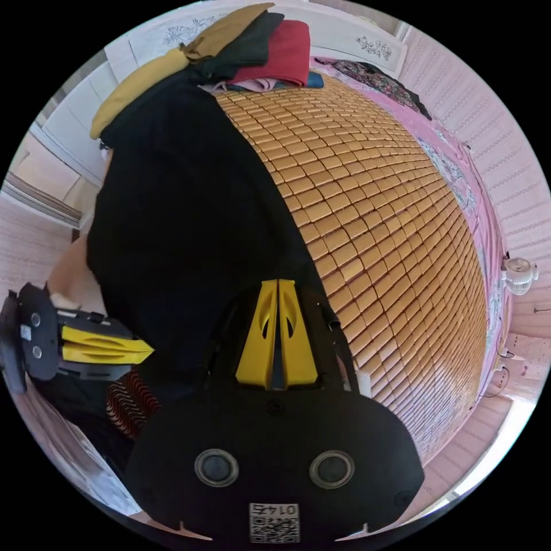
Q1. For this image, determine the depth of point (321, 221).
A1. It's roughly 208 millimetres from the lens.

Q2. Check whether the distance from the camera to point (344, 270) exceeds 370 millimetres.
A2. No

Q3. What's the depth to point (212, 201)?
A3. 185 millimetres.

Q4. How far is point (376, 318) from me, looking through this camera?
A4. I'd say 206 millimetres.

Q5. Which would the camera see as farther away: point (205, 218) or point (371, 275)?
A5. Point (371, 275) is the farther one.

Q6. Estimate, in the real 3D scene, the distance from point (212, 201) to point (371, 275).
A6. roughly 242 millimetres

